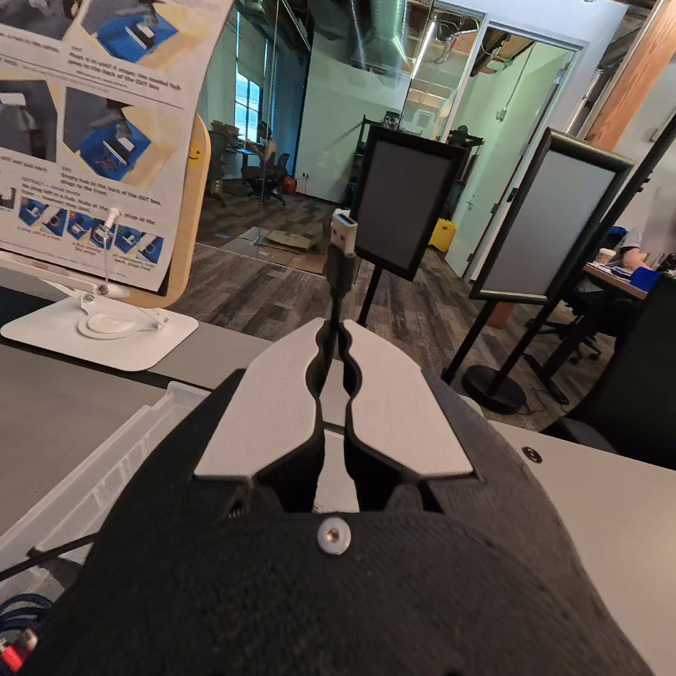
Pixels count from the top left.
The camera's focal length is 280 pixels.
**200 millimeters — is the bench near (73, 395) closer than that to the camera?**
no

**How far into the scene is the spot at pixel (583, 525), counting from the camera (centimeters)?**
41.3 centimeters

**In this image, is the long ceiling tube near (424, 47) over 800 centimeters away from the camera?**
no

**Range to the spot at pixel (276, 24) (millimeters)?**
4685 millimeters

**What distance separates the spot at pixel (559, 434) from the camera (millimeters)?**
888 millimeters

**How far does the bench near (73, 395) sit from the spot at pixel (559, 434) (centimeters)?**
118.1 centimeters

